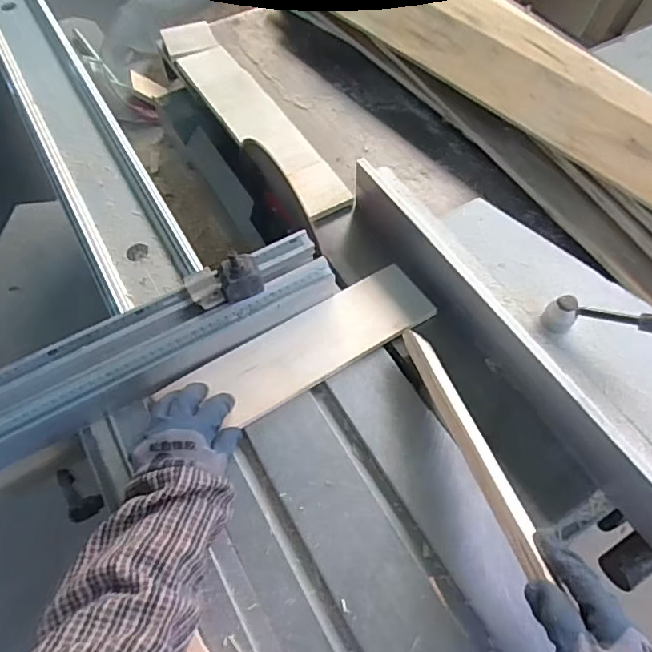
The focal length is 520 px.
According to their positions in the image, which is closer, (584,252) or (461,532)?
(461,532)

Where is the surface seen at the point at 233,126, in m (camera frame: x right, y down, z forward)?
(-0.150, -0.325, 0.844)

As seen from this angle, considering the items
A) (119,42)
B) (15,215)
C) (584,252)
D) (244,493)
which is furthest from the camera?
(15,215)

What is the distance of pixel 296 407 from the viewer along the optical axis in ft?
1.96

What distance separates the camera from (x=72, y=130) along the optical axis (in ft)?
3.39

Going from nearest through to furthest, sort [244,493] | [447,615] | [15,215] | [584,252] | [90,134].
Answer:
[447,615] < [244,493] < [584,252] < [90,134] < [15,215]

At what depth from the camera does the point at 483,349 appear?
628 millimetres

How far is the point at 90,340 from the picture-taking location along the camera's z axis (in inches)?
22.84

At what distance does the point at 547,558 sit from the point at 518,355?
211mm

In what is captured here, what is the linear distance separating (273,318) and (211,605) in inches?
11.91

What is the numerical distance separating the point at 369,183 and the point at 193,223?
0.41 m

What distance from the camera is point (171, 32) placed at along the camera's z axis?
3.276 feet

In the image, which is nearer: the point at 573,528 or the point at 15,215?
the point at 573,528

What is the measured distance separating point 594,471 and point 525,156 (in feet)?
1.48

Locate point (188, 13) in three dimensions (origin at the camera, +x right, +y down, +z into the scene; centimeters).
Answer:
(-33.3, -75.8, 126.0)

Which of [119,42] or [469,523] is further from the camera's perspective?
[119,42]

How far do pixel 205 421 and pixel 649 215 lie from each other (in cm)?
58.1

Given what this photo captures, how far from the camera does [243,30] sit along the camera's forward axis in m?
1.03

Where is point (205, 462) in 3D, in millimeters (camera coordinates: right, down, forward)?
(-112, 127, 485)

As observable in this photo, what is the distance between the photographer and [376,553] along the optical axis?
51.3 centimetres

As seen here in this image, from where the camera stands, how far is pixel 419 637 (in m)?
0.48

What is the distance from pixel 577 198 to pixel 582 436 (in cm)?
34.6

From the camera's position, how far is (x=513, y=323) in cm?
56.1
